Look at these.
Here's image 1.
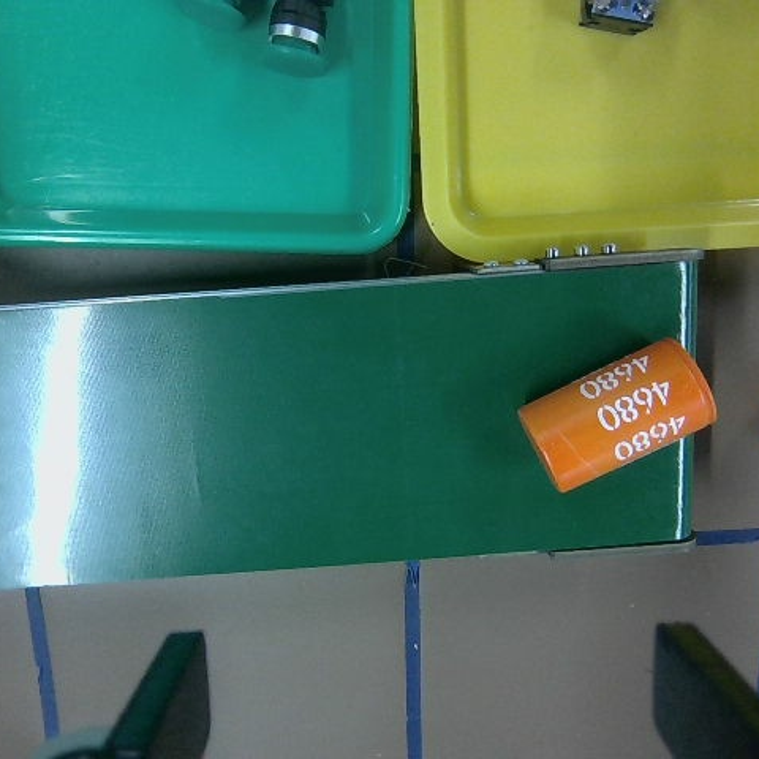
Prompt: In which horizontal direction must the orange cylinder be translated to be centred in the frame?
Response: left

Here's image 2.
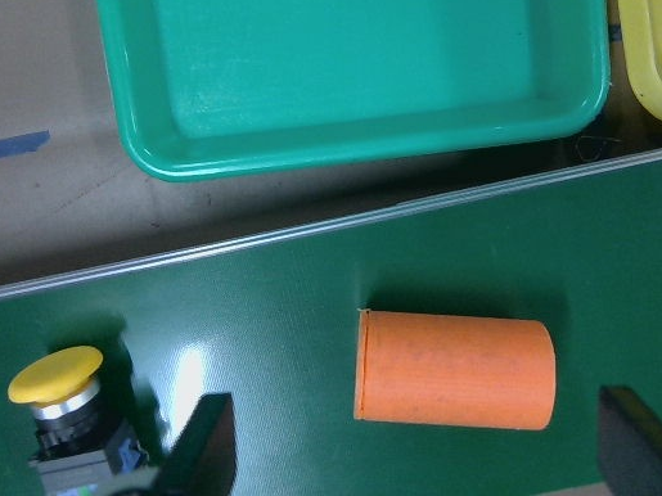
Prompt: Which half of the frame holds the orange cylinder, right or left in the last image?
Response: right

